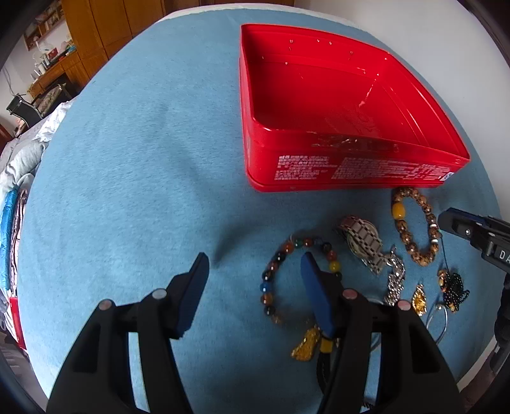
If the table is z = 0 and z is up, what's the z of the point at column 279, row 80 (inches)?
0.0 in
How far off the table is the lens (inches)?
5.0 in
